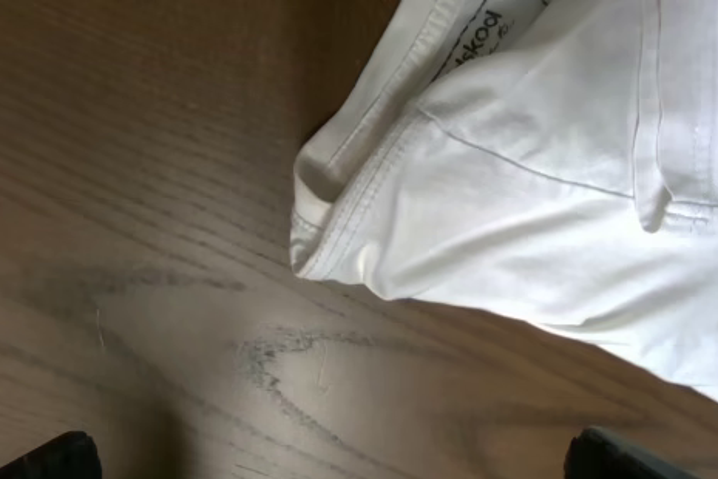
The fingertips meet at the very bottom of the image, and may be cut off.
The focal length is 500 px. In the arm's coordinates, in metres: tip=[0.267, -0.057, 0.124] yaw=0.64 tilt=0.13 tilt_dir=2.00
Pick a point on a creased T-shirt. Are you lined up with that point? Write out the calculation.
Creased T-shirt: at (562, 167)
Spot straight below the gripper: (323, 262)
Offset right in the image ≈ 0.095 m
Offset up in the image ≈ 0.041 m
Image right, in the arm's axes = (cos(yaw), sin(yaw)) = (cos(0.64), sin(0.64)) = (0.802, 0.597)
Image up, in the arm's axes = (-sin(yaw), cos(yaw)) = (-0.597, 0.802)
Move = offset right × image right + offset up × image up = 0.095 × (0.802, 0.597) + 0.041 × (-0.597, 0.802) = (0.052, 0.090) m
Goal = tip + move = (0.267, -0.057) + (0.052, 0.090) = (0.319, 0.033) m
Length of the move = √(0.052² + 0.090²) = 0.104 m
Lined up (within 0.02 m)? 0.104 ≥ 0.02, so no
